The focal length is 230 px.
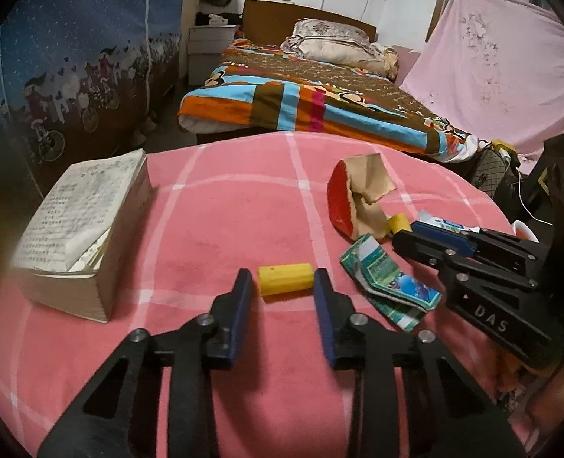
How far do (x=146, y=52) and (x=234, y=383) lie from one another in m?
1.26

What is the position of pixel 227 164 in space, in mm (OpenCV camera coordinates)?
(-49, -57, 196)

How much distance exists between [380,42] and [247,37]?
1.42m

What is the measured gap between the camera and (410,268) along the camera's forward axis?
0.14 m

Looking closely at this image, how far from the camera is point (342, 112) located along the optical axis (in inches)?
22.14

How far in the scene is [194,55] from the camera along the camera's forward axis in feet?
4.79

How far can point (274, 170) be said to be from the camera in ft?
0.63

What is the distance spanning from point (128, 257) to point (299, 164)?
0.16 m

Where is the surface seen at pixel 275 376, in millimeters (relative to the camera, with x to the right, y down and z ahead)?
(-3, 69, 91)

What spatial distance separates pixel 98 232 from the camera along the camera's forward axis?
9.6 cm

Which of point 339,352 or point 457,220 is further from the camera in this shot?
point 457,220

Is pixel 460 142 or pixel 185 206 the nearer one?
pixel 185 206

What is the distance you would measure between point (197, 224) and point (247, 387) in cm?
10.4

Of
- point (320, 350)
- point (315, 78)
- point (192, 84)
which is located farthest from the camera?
point (192, 84)

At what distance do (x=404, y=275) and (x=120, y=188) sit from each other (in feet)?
0.63

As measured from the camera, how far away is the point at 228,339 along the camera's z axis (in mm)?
71

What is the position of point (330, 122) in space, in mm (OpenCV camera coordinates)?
(133, -290, 568)

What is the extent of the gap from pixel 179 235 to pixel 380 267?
125mm

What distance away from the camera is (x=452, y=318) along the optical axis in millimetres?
119

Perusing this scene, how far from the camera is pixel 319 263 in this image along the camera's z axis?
0.14m

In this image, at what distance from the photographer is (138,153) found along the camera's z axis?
0.16 m

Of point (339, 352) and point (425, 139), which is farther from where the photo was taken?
point (425, 139)

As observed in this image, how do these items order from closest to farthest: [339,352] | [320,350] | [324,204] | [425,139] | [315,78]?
[339,352], [320,350], [324,204], [425,139], [315,78]
